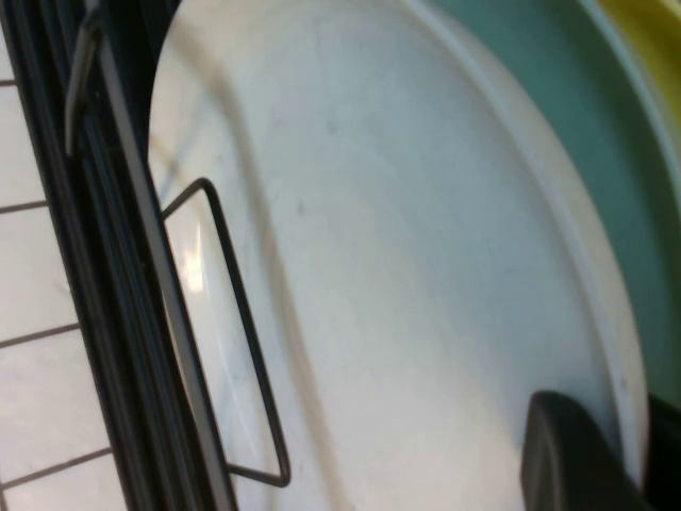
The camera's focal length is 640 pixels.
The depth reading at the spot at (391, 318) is 18 cm.
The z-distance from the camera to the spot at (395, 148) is 16 cm.
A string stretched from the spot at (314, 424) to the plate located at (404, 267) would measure 8 cm.
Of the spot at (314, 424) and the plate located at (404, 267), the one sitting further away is the spot at (314, 424).
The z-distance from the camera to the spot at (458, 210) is 15 cm.
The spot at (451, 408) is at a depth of 16 cm.
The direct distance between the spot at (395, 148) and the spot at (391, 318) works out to 5 cm.
